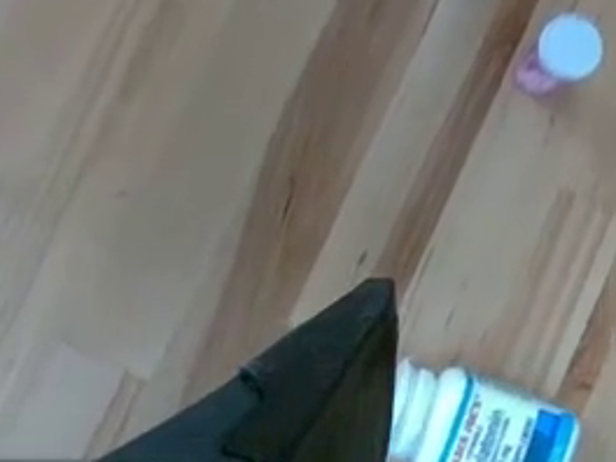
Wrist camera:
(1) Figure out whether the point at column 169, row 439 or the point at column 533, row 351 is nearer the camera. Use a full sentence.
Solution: Out of the point at column 533, row 351 and the point at column 169, row 439, closest to the camera is the point at column 169, row 439.
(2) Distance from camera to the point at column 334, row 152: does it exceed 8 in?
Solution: yes
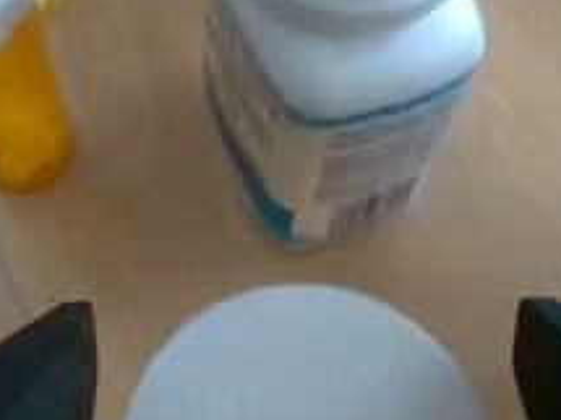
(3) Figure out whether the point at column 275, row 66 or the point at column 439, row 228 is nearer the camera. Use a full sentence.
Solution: Out of the point at column 439, row 228 and the point at column 275, row 66, closest to the camera is the point at column 275, row 66.
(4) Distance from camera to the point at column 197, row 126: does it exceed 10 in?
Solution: no
